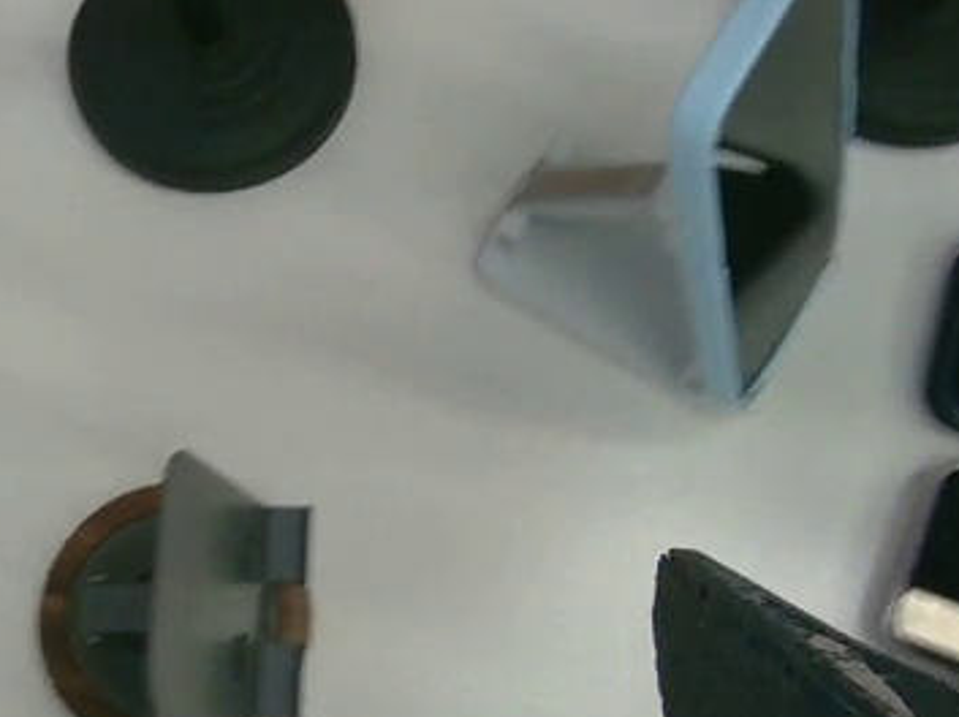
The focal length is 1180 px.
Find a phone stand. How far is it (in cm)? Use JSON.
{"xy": [180, 601], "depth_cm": 29.4}
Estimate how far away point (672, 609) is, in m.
0.139
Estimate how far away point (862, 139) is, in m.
0.436
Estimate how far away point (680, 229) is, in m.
0.298
